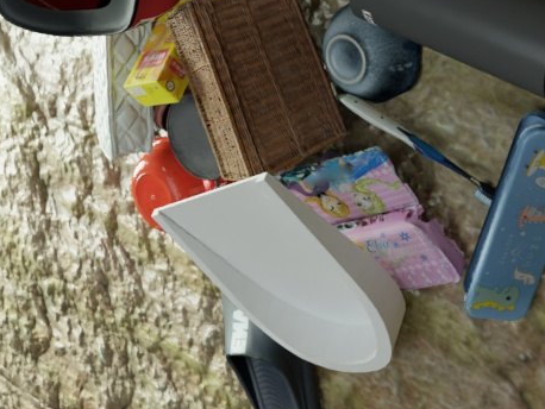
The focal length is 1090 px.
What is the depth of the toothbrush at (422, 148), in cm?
104.7
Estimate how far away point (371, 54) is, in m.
1.038
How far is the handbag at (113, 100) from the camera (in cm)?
127.9
